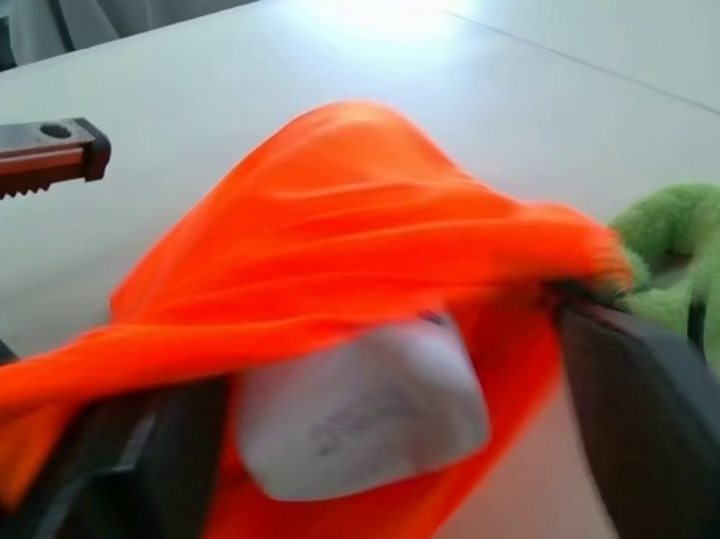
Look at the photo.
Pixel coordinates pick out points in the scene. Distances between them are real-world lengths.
Distance of the point at [636, 355] relative to the point at [381, 255]? Roughly is fine.
4 cm
Determine whether the point at [397, 141] or the point at [381, 255] is closer to the camera.
the point at [381, 255]
Which of the white tube at [364, 410] and the point at [324, 169] is the camera farther from?
the point at [324, 169]
What's the distance from my viewpoint to the point at [636, 355]? Roughly is fine.
7 cm
More than 4 cm between the camera and the point at [125, 337]? Answer yes or no.
yes
Camera-to-point at [332, 331] range? Roughly is fine.
8 cm
How far from the camera would you say the point at [94, 338] is? Roughly is fine.
6 cm
